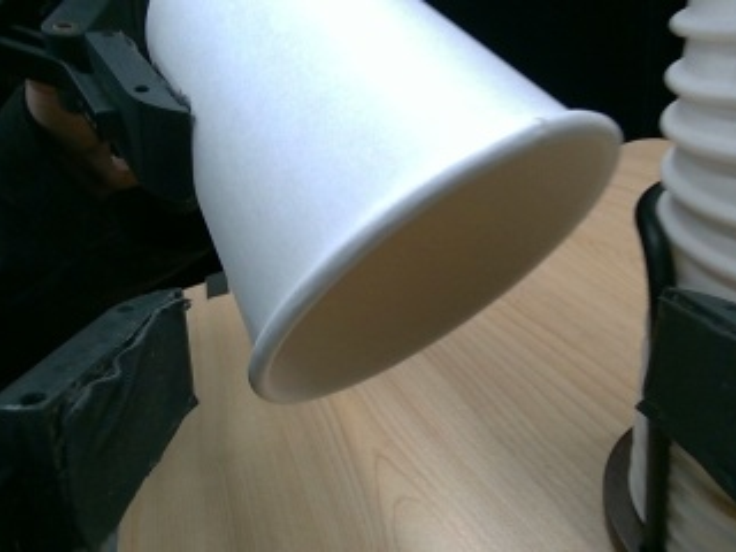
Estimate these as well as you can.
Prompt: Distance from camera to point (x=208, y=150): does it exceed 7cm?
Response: yes

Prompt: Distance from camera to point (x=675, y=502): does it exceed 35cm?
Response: no

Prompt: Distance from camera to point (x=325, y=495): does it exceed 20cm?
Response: yes

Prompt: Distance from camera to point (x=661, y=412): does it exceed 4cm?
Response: yes

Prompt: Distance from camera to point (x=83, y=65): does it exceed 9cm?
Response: yes

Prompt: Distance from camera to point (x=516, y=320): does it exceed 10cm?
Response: yes

